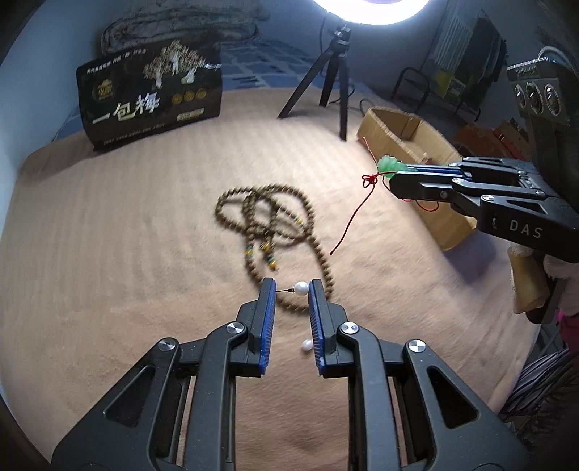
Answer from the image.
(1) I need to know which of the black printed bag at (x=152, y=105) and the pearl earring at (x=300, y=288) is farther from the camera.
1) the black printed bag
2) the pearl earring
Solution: 1
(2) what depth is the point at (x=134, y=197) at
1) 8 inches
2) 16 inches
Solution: 1
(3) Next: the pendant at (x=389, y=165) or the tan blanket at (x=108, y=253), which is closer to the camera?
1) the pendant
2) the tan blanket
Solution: 1
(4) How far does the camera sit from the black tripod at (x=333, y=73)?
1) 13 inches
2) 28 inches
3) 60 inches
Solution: 1
